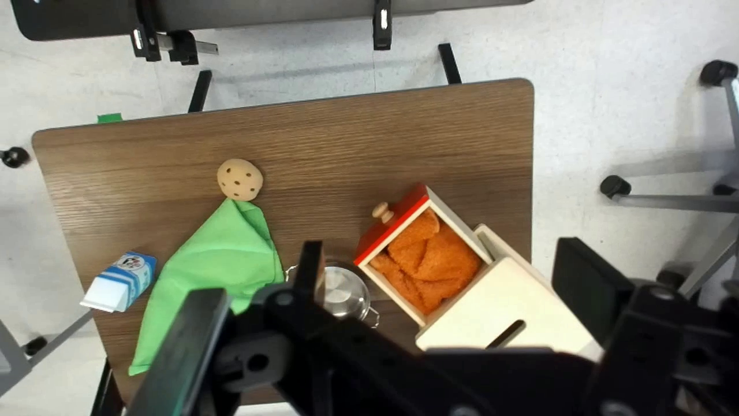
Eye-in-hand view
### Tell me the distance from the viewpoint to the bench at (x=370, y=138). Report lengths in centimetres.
It's about 52 cm away.

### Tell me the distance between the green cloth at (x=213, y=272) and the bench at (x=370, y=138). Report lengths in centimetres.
That's roughly 28 cm.

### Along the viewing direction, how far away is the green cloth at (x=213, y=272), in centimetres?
Approximately 57 cm.

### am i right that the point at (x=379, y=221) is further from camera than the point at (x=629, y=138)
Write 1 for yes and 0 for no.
0

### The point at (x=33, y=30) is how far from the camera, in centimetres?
48 cm from the camera.

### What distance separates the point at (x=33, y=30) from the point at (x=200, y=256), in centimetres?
Looks like 32 cm.

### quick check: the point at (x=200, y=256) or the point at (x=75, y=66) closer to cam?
Should be the point at (x=200, y=256).

